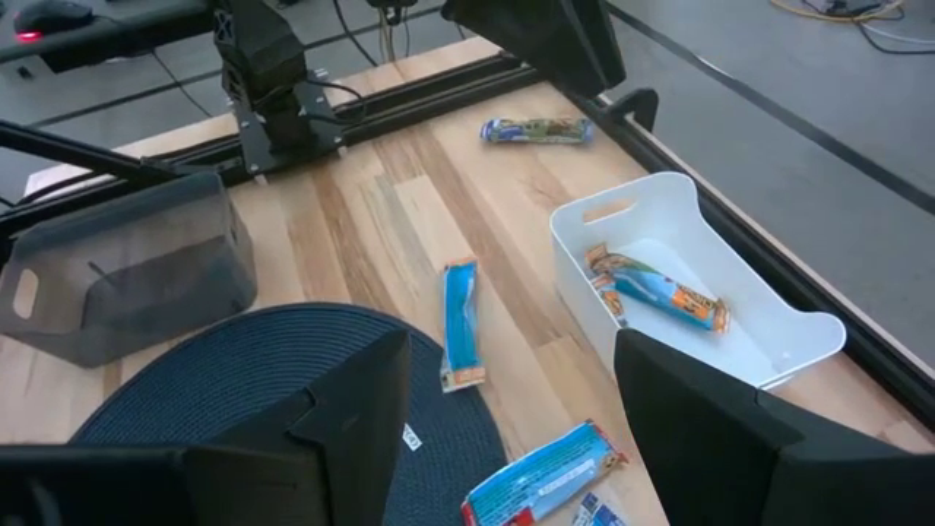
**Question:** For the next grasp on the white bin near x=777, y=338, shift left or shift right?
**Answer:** Going by the photo, right.

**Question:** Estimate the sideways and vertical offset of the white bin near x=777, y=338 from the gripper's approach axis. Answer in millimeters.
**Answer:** Go 241mm to the right and 133mm down.

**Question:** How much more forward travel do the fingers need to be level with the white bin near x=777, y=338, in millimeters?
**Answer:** About 243mm, forward only.

